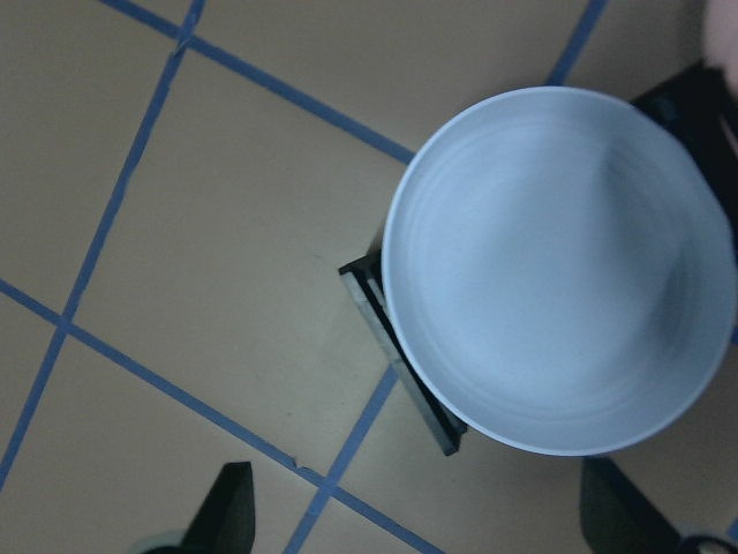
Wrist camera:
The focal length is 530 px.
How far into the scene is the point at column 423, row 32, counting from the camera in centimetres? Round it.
34
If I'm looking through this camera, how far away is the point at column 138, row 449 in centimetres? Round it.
41
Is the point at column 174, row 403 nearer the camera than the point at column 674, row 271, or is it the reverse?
point at column 674, row 271
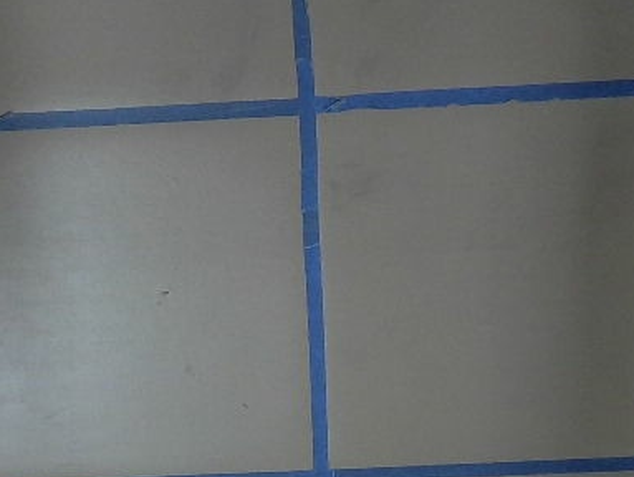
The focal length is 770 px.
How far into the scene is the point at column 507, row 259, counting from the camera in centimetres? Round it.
48
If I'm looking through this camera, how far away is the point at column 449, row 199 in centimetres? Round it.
47
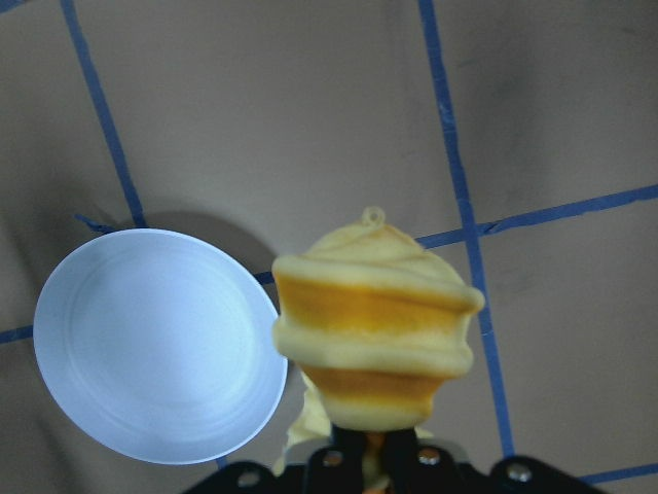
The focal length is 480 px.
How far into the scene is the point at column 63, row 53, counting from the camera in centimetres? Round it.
34
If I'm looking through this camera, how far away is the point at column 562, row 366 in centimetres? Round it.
39
